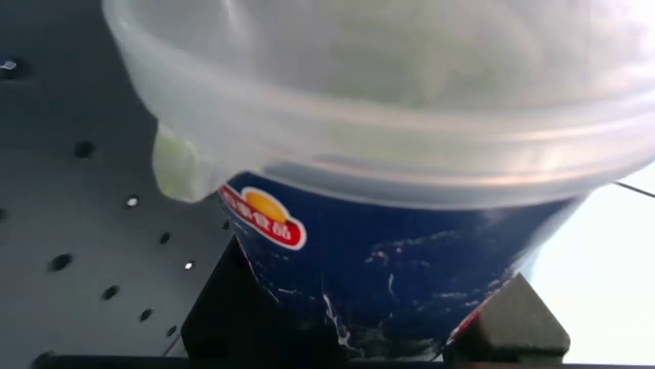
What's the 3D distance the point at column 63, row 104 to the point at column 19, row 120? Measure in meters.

0.01 m

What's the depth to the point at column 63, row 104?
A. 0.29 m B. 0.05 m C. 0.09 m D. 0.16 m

C.

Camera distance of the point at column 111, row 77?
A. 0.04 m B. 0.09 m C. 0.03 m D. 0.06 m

B.

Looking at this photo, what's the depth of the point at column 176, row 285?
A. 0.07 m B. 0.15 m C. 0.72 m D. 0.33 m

B.

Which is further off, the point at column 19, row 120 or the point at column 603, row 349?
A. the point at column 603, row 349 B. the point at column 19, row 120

A.

